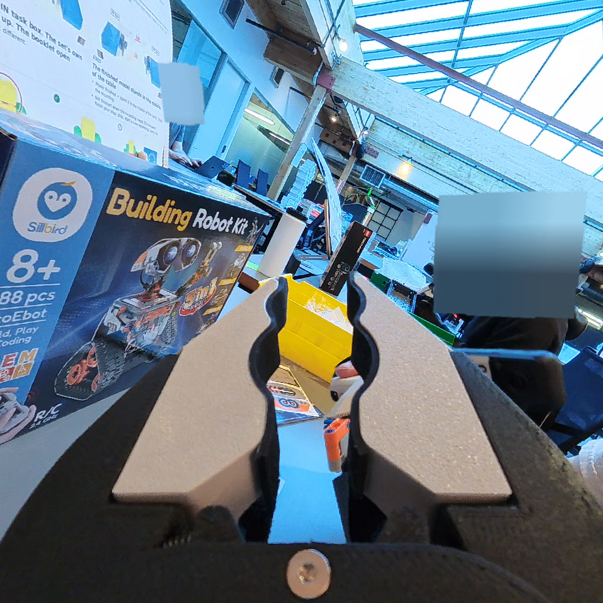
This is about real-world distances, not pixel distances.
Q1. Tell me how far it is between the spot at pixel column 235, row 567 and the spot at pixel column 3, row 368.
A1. Straight-line distance, the spot at pixel column 235, row 567 to the spot at pixel column 3, row 368: 10.5 inches.

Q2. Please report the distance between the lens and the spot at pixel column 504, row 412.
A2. The camera sees the spot at pixel column 504, row 412 at a depth of 3.0 inches.

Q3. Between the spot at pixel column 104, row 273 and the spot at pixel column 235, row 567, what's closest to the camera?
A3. Comparing the spot at pixel column 104, row 273 and the spot at pixel column 235, row 567, the smaller distance from the camera belongs to the spot at pixel column 235, row 567.

